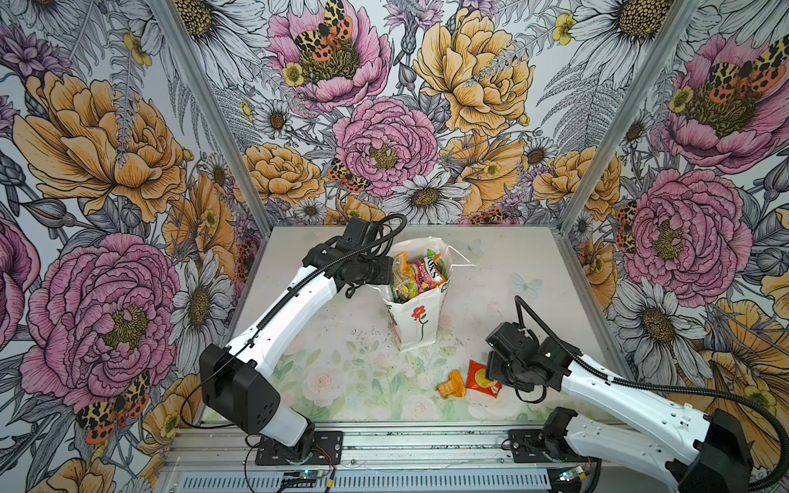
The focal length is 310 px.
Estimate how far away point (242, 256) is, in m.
1.09
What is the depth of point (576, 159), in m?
1.06
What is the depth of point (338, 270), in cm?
52.9
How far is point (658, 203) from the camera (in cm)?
82.9
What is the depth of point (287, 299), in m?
0.49
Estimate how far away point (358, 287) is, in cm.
68.5
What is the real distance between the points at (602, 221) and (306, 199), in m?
1.04
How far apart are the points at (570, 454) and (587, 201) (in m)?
0.85
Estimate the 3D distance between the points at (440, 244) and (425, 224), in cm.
43.4
